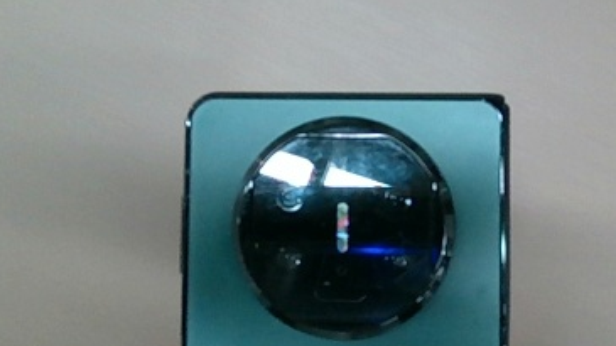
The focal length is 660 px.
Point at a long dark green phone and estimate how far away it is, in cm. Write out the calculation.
Pixel: (346, 216)
Edges: (184, 340), (504, 341)
Span in pixels = √((504 - 184)² + (341 - 340)²) = 320 px
Real span ≈ 6.8 cm
Distance from the camera = focal length × real span / span in pixels = 660 × 6.8 / 320 = 14.0 cm
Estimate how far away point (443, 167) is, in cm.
13.6
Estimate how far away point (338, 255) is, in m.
0.134
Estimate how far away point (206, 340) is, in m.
0.138
